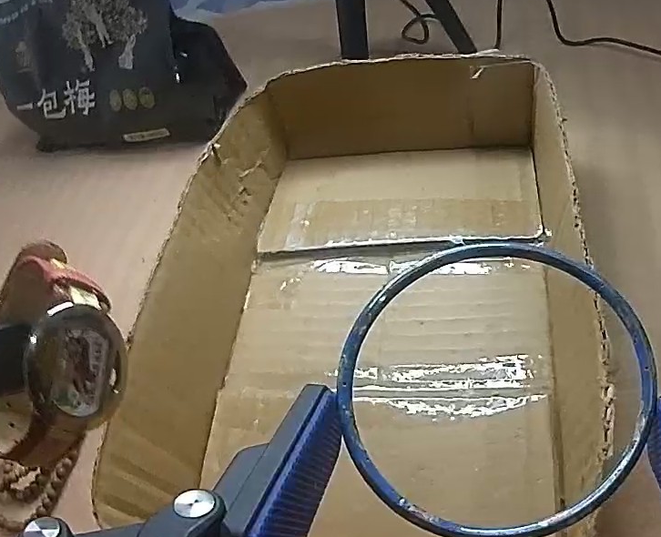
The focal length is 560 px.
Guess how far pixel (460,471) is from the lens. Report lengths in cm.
about 20.7 cm
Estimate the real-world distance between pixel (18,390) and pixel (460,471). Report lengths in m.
about 0.162 m
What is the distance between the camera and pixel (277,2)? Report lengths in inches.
about 22.6 in
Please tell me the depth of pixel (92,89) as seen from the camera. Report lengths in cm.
about 41.5 cm
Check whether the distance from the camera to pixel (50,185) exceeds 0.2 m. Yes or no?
yes
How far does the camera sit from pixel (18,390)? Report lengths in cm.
about 11.7 cm
